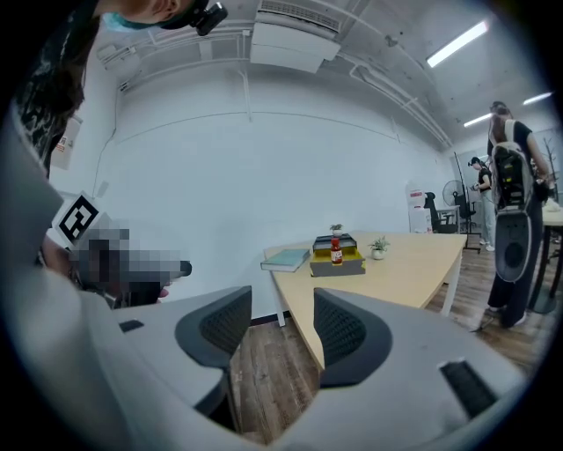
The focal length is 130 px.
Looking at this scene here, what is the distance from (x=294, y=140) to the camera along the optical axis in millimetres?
1279

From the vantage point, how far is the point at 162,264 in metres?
0.12

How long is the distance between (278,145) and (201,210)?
0.96 metres

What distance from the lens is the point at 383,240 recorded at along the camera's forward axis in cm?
50.0

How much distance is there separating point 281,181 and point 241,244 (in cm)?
68.6

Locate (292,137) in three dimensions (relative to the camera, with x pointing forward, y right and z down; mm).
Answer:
(1275, 113, -909)

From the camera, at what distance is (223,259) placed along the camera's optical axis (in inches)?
42.14

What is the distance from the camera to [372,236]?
90.5 centimetres

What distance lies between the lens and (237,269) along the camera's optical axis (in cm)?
109.4

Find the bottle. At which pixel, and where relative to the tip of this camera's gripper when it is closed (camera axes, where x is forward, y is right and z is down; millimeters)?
(334, 250), offset (427, 231, 65)

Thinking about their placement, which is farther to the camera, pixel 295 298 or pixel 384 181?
pixel 384 181

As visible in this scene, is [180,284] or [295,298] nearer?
[295,298]

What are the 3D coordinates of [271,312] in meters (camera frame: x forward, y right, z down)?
(1.144, -0.103, 0.872)

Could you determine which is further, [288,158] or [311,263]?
[288,158]

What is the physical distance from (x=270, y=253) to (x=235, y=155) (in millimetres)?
940

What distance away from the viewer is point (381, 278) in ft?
1.13

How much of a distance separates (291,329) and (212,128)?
2.08 metres

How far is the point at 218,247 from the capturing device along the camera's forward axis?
1064mm
